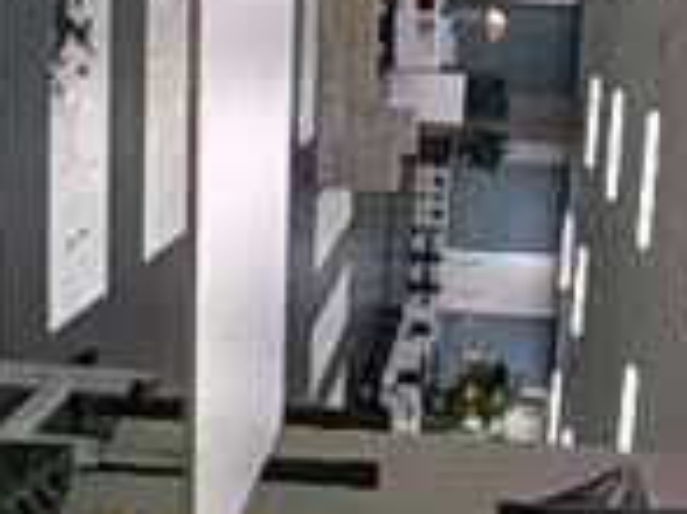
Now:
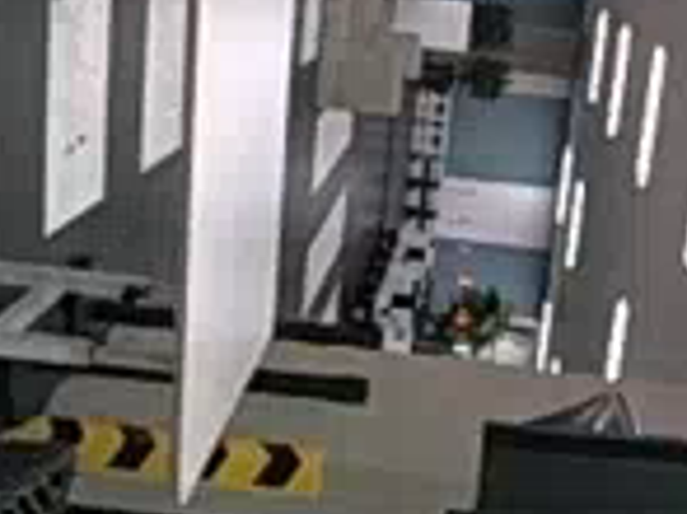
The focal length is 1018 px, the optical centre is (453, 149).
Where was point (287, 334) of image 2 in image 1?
[296, 419]
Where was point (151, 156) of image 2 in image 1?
[154, 245]
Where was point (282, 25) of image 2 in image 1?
[280, 106]
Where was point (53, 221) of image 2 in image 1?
[58, 318]
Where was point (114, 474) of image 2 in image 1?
out of view
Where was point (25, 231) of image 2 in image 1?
[30, 329]
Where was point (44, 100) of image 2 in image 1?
[46, 197]
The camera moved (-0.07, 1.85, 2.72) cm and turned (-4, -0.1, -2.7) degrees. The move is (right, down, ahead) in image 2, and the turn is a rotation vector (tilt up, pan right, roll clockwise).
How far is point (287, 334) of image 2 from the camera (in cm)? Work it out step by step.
In image 1: (296, 419)
Lens distortion: small
Without the rotation = (296, 419) rotated by (4, 0.1, 2.7) degrees = (290, 337)
Shift in x = 290 - 287 = 3 px, too small to triangulate
Depth ≈ 292.4 cm
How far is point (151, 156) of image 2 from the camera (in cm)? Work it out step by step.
In image 1: (154, 245)
Lens distortion: small
Without the rotation = (154, 245) rotated by (4, 0.1, 2.7) degrees = (155, 160)
Shift in x = 155 - 151 = 4 px, too small to triangulate
Depth ≈ 342.8 cm
